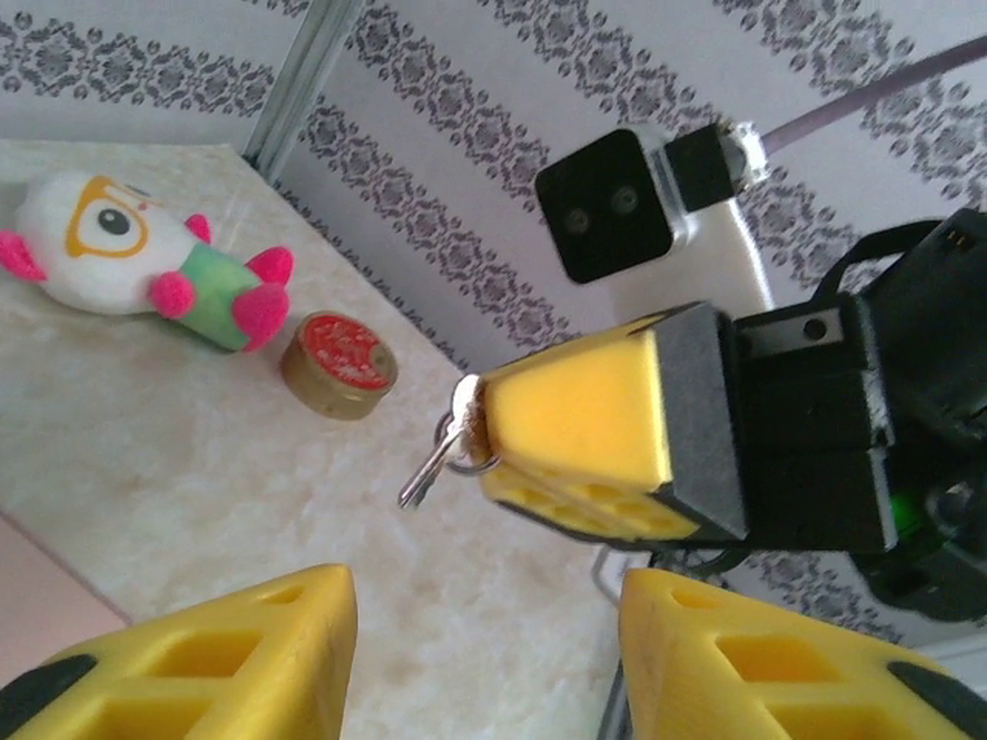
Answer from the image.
Prompt: Per the end effector's camera, does it need to go up or down to point at the small grey key? Reply in plain English.
Response: In the picture, up.

Prompt: Check the distance from my fingertips to the plush toy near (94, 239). In mm, please. Roughly is fine. Reply in plain English.
Response: Around 426 mm, I'd say.

Prompt: Would the gripper still be short of the small grey key after advancing 20 mm in the direction it points? Return a boolean.
Response: True

Prompt: For the small grey key, what's the left/right correction for the gripper, in mm? Roughly is fine. Reply in plain English.
Response: My estimate is 4 mm to the left.

